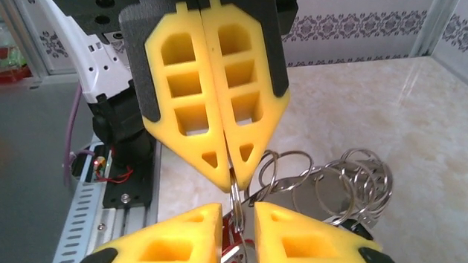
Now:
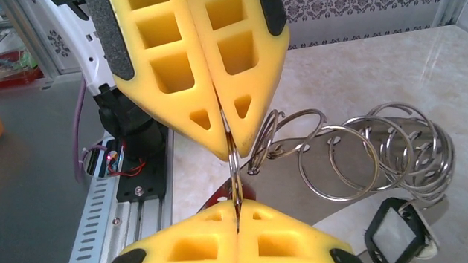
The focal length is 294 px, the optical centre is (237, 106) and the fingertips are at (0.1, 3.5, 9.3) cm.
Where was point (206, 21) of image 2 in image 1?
[224, 80]
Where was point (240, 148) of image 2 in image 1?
[241, 185]
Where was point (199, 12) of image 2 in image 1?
[218, 72]
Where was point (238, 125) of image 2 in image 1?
[241, 167]
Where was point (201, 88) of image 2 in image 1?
[213, 134]
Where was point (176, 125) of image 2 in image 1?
[190, 162]
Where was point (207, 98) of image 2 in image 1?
[217, 143]
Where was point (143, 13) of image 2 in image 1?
[173, 69]
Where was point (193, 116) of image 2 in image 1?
[205, 156]
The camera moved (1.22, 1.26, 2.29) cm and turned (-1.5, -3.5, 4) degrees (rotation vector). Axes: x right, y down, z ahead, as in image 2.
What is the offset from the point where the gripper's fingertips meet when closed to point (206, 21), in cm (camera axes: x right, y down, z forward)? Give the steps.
In image 1: (224, 80)
Lens distortion: small
Without the rotation = (224, 80) rotated by (1.5, 3.5, -4) degrees = (240, 73)
Disparity in y = 73 - 21 = 52 px
Pixels from centre = 73 - 106 = -33 px
Depth = (focal length · move down - pixels from centre · move ahead) / disparity = (294 · 1.26 - (-33) · 2.29) / 52 = (370.44 - (-75.57)) / 52 = 446.01 / 52 = 8.6 cm
Right of the camera = (x - centre x) · depth / focal length = (206 - 237) · 8.6 / 294 = -0.9 cm
Down from the camera = (y - centre y) · depth / focal length = (21 - 106) · 8.6 / 294 = -2.5 cm
Offset = (right, down, depth) - fingertips = (-0.9, -2.5, 8.6) - (0.1, 3.5, 9.3) = (-1.0, -6.0, -0.7) cm
Between the fingers? no
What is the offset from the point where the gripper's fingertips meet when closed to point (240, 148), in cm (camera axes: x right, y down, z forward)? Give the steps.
In image 1: (241, 185)
Lens distortion: small
Without the rotation = (241, 185) rotated by (1.5, 3.5, -4) degrees = (264, 176)
Disparity in y = 176 - 148 = 28 px
Pixels from centre = 176 - 106 = 70 px
Depth = (focal length · move down - pixels from centre · move ahead) / disparity = (294 · 1.26 - 70 · 2.29) / 28 = (370.44 - 160.3) / 28 = 210.14 / 28 = 7.5 cm
Right of the camera = (x - centre x) · depth / focal length = (240 - 237) · 7.5 / 294 = 0.1 cm
Down from the camera = (y - centre y) · depth / focal length = (148 - 106) · 7.5 / 294 = 1.1 cm
Offset = (right, down, depth) - fingertips = (0.1, 1.1, 7.5) - (0.1, 3.5, 9.3) = (0.0, -2.4, -1.8) cm
Between the fingers? no
